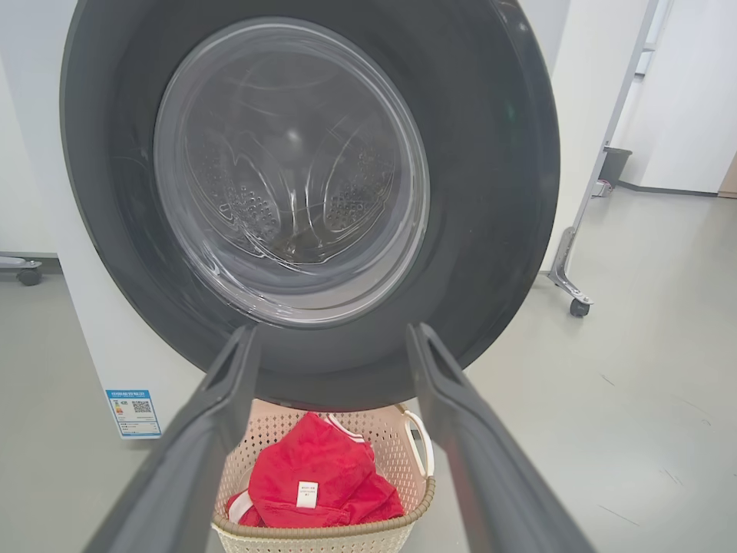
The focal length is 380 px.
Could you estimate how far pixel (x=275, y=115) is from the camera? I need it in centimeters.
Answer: 44.5 centimeters.
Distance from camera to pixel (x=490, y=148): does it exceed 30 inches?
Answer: No.
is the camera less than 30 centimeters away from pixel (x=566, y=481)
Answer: No.
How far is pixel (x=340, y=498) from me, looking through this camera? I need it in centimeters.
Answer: 49.4 centimeters.
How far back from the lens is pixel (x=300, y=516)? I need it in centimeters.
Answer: 46.7 centimeters.
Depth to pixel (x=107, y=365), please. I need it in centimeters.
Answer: 52.1 centimeters.
